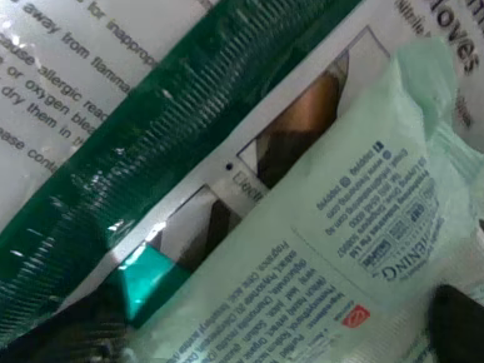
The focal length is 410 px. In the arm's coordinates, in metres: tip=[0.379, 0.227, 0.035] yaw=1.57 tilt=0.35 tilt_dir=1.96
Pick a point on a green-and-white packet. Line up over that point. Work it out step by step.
Green-and-white packet: at (363, 233)
Where the gripper would land: (269, 307)
Gap right in the picture ≈ 0.016 m
Gap up in the picture ≈ 0.023 m
Picture right, in the arm's axes = (cos(yaw), sin(yaw)) = (cos(1.57), sin(1.57)) = (0.001, 1.000)
Picture up, in the arm's axes = (-sin(yaw), cos(yaw)) = (-1.000, 0.001)
Move = gap right × picture right + gap up × picture up = 0.016 × (0.001, 1.000) + 0.023 × (-1.000, 0.001) = (-0.023, 0.016) m
Goal = tip + move = (0.379, 0.227) + (-0.023, 0.016) = (0.356, 0.243) m
Distance to move = √((-0.023)² + 0.016²) = 0.028 m
Lined up before the move (within 0.02 m)? 0.028 ≥ 0.02, so no
